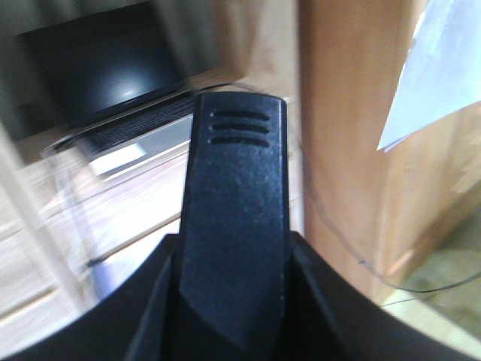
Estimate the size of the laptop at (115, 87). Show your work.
Physical span ≈ 31.0 cm
Endpoints: (53, 115), (175, 61)
Apparent span = √((175 − 53)² + (115 − 61)²) = 133 px
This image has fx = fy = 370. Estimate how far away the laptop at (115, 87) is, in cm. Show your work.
Distance = focal length × physical span ÷ apparent span = 370 × 31.0 ÷ 133 = 86.2 cm
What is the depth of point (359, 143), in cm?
92.1
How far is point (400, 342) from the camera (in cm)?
6.1
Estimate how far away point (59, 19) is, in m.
0.864
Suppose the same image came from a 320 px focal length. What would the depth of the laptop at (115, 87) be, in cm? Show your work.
Distance = focal length × physical span ÷ apparent span = 320 × 31.0 ÷ 133 = 74.6 cm
